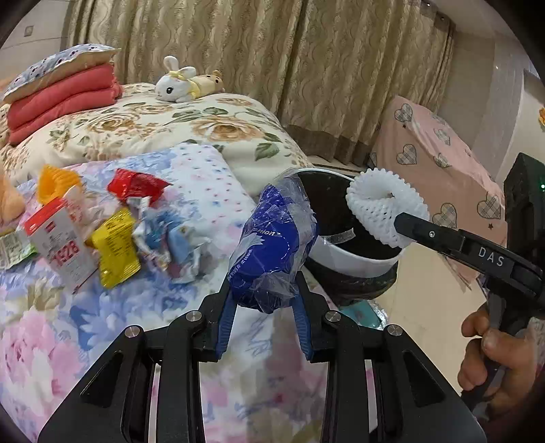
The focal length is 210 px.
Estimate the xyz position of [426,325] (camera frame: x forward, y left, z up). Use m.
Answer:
(0.686, -0.782, -0.483)

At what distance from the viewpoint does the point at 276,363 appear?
0.144 m

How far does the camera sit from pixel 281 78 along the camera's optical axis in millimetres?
1234

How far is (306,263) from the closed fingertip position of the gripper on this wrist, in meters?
0.111

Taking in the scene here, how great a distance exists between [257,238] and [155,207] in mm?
208

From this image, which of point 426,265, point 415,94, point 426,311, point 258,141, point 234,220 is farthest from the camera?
point 415,94

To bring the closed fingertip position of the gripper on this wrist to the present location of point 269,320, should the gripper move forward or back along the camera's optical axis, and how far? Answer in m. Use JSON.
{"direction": "forward", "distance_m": 0.041}

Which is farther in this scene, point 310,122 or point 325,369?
point 310,122

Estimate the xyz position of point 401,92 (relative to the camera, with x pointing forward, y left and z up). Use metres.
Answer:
(1.341, -1.284, 1.219)

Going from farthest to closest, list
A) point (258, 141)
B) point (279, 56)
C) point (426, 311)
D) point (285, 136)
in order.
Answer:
1. point (279, 56)
2. point (426, 311)
3. point (285, 136)
4. point (258, 141)

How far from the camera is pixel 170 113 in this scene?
0.528 m

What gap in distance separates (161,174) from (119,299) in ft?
0.749

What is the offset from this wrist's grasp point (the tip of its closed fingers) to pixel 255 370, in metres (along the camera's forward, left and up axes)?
(0.006, 0.005, -0.081)

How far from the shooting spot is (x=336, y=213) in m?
0.378

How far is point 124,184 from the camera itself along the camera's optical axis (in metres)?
0.215

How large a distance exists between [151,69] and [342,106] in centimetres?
148.6

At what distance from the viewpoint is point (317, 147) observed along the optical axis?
1681 mm

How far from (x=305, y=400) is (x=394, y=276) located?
0.188 metres

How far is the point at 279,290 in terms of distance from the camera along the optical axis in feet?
0.308

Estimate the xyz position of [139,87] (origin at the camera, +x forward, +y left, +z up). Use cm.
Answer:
(85.6, 69.9, 77.7)

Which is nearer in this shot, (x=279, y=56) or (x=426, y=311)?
(x=426, y=311)

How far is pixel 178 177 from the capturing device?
0.318m

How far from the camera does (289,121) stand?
1.498 meters

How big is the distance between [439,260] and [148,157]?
166.1 centimetres

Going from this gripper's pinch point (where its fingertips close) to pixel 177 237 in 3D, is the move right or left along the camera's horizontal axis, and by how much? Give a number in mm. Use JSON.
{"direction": "left", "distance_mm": 75}

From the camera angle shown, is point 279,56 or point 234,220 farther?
point 279,56

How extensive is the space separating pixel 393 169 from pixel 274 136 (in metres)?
1.450
